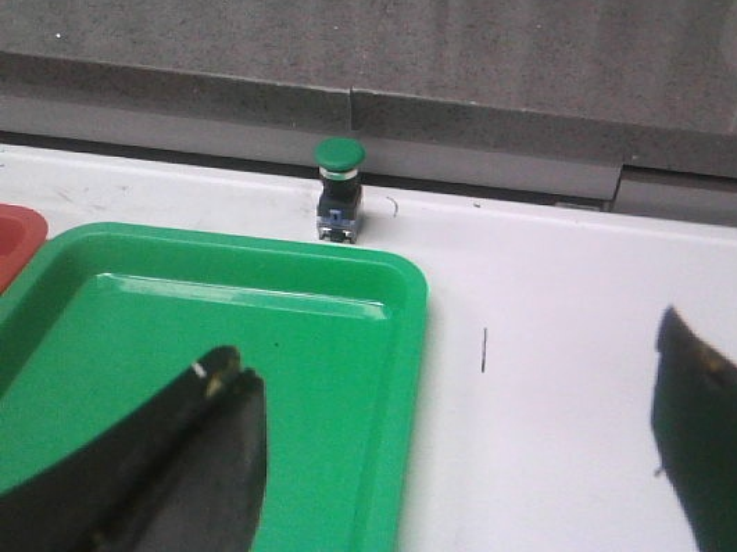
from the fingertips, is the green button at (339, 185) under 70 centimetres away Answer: Yes
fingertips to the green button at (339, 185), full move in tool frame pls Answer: 8.0 centimetres left, then 9.4 centimetres down, then 37.9 centimetres forward
